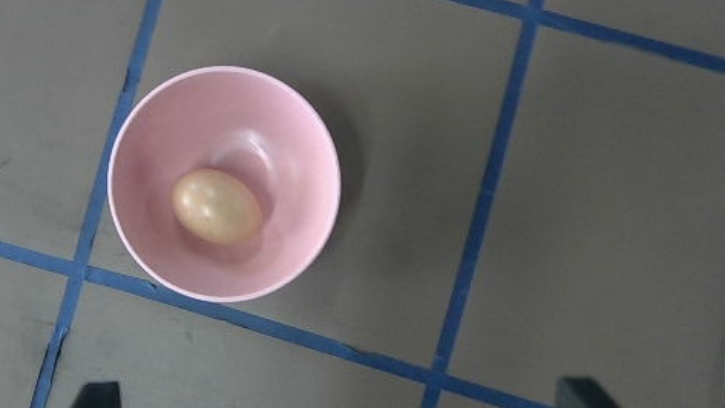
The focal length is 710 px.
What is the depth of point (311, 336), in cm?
45.8
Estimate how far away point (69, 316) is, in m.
0.469
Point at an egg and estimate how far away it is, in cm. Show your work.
Location: (215, 204)
Edge pixels: (174, 185), (259, 228)
Apparent span = √((259 − 174)² + (228 − 185)²) = 95 px
Real span ≈ 5.8 cm
Depth = focal length × real span ÷ apparent span = 710 × 5.8 ÷ 95 = 43.3 cm
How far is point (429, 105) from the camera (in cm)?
46.1
